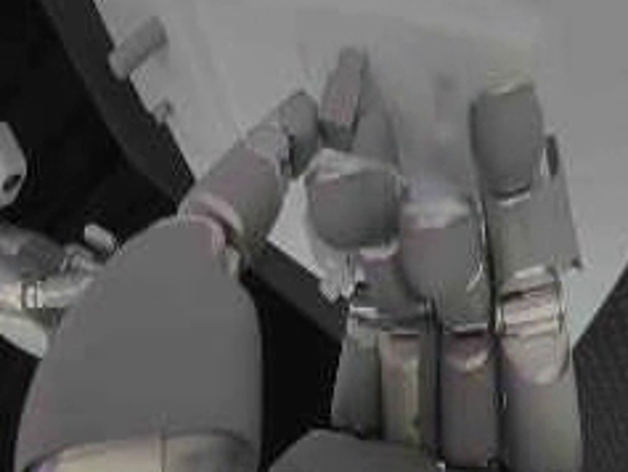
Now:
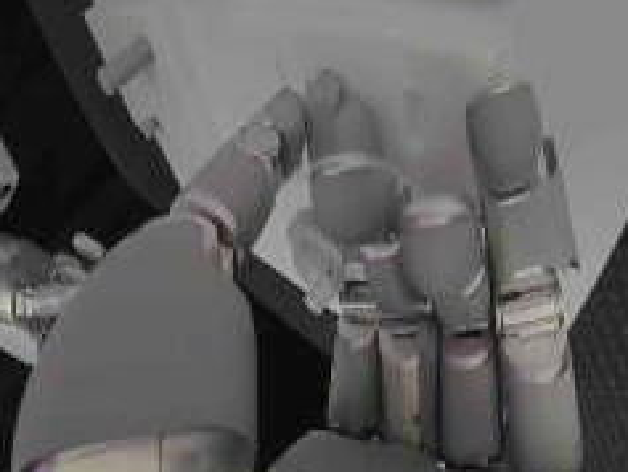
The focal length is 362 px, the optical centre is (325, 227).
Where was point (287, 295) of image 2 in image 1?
[303, 283]
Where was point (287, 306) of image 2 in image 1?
[302, 294]
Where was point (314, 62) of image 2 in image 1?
[339, 46]
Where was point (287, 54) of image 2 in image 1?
[310, 36]
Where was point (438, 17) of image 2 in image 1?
[471, 1]
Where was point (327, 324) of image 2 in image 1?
[341, 311]
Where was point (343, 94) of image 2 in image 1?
[370, 78]
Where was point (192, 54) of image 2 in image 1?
[207, 37]
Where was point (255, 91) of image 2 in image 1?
[274, 75]
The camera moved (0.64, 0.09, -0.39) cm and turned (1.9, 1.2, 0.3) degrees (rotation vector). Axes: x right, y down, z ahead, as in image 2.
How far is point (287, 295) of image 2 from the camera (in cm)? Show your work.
In image 1: (303, 283)
Lens distortion: too large to triangulate
Estimated depth: about 36.8 cm
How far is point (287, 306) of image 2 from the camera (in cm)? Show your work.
In image 1: (302, 294)
Lens distortion: too large to triangulate
Estimated depth: about 38.9 cm
